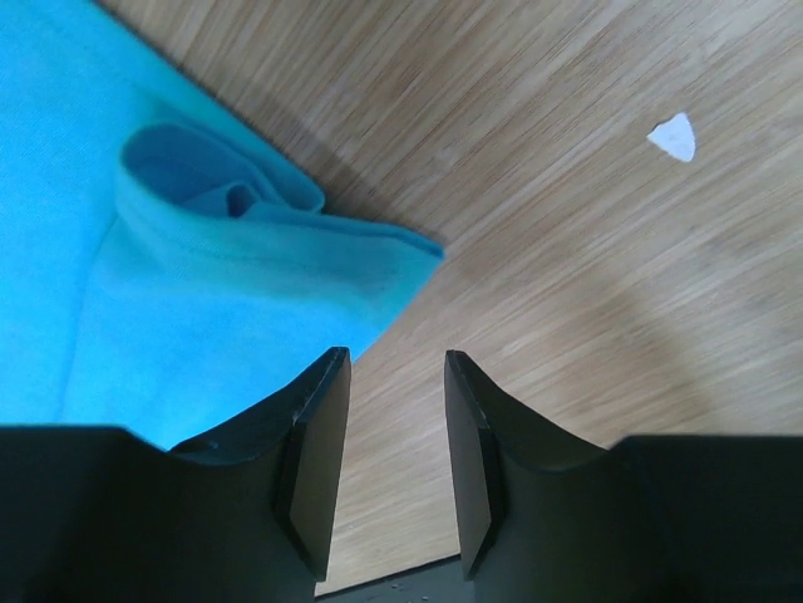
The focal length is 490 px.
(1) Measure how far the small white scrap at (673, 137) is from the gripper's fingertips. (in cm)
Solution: Measured at the fingertips, my distance to the small white scrap at (673, 137) is 9.6 cm.
